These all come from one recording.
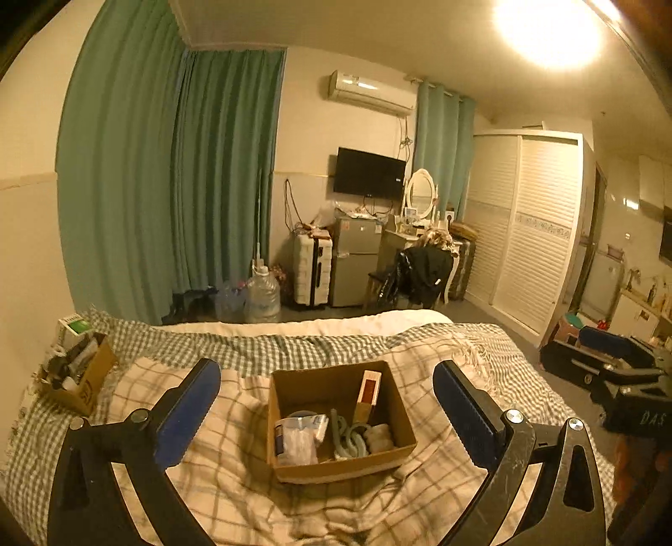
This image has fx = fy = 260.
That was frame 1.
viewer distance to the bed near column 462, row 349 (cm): 55.9
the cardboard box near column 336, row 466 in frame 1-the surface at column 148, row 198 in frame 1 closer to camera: cardboard box near column 336, row 466 in frame 1
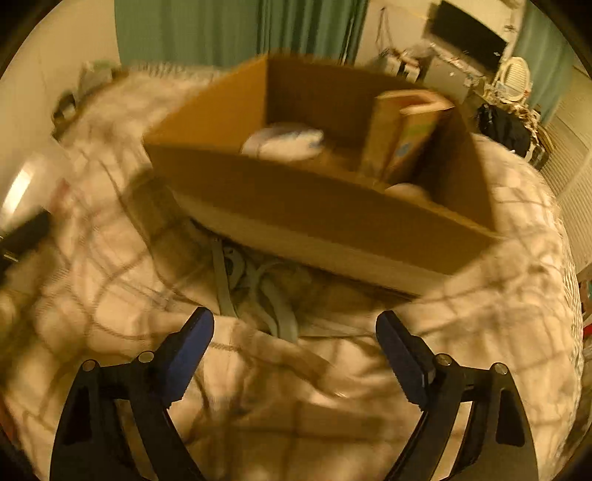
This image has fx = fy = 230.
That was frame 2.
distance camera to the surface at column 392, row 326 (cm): 8.9
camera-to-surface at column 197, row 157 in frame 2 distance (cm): 9.9
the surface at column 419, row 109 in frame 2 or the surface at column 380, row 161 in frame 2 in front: surface at column 419, row 109 in frame 2
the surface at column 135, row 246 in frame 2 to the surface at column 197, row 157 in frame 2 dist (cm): 10.8
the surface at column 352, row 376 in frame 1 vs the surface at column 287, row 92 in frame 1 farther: surface at column 287, row 92 in frame 1
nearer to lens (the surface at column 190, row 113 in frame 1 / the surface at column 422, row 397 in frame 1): surface at column 422, row 397 in frame 1
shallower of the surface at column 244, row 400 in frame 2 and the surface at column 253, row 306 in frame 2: surface at column 244, row 400 in frame 2
